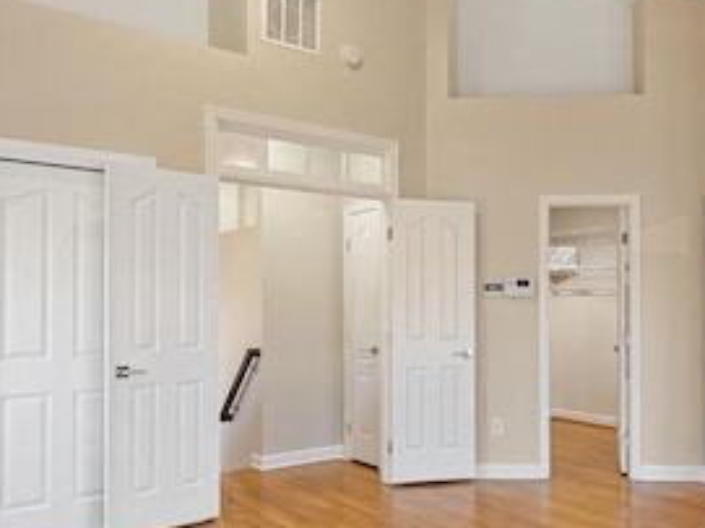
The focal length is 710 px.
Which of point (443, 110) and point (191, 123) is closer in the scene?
point (191, 123)

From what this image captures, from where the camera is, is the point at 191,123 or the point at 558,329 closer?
the point at 191,123

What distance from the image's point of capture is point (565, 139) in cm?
509

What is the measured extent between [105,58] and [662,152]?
364 centimetres

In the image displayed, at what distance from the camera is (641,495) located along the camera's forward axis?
14.7ft

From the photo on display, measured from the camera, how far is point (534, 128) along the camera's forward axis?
516 centimetres

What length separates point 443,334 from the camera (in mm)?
5118

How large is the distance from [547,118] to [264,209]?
7.50 feet

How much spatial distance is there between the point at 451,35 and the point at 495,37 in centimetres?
38

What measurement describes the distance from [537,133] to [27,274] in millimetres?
3393

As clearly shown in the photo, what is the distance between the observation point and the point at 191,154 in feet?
14.6

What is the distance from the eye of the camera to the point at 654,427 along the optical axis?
4821 millimetres

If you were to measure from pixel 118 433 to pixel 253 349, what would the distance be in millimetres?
1786

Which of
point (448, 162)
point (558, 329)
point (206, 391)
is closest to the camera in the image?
point (206, 391)

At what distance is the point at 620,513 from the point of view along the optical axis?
162 inches

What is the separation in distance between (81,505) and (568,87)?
14.4 feet

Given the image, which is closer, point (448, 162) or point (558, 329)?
point (448, 162)

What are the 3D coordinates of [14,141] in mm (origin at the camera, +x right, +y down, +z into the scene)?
(-1654, -622, 4009)

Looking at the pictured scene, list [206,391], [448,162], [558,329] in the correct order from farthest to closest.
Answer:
1. [558,329]
2. [448,162]
3. [206,391]

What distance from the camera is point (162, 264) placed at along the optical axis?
14.1ft

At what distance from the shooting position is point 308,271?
5.91m

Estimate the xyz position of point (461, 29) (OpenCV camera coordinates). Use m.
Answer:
(0.93, -1.91, 5.68)

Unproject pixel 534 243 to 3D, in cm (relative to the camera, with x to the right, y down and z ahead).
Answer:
(139, -16, 512)
